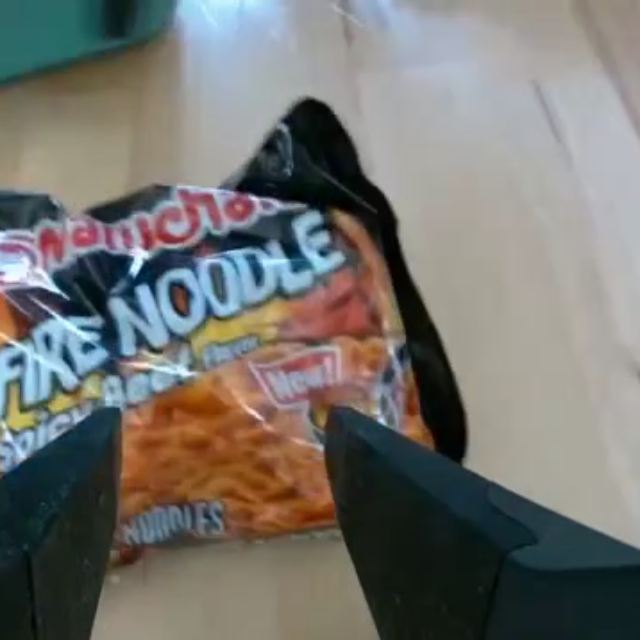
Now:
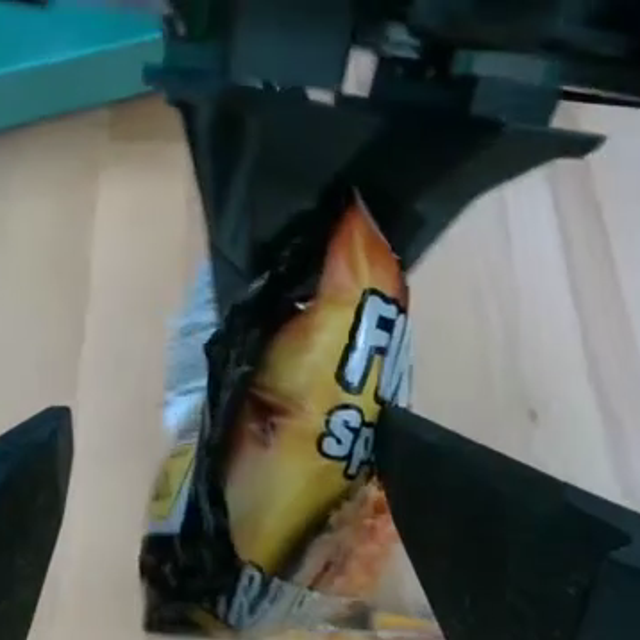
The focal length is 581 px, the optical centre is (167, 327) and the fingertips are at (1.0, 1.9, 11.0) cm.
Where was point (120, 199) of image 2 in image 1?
[49, 169]
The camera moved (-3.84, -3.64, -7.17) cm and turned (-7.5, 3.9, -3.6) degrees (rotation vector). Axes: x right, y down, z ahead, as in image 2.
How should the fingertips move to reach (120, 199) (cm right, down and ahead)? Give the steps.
In image 1: (49, 169)
Lens distortion: small
Without the rotation = (49, 169) rotated by (7.5, -3.9, 3.6) degrees = (14, 71)
Disparity in y = 71 - 199 = -128 px
Pixels from centre = 71 - 327 = -256 px
Depth = (focal length * move down - pixels from centre * move ahead) / disparity = (581 * (-3.64) - (-256) * (-7.17)) / (-128) = (-2114.84 - 1835.52) / (-128) = -3950.36 / (-128) = 30.9 cm
Right of the camera = (x - centre x) * depth / focal length = (120 - 167) * 30.9 / 581 = -2.5 cm
Down from the camera = (y - centre y) * depth / focal length = (199 - 327) * 30.9 / 581 = -6.8 cm
From the fingertips = (right, down, depth) - fingertips = (-2.5, -6.8, 30.9) - (1.0, 1.9, 11.0) = (-3.5, -8.7, 19.9) cm
Between the fingers? no
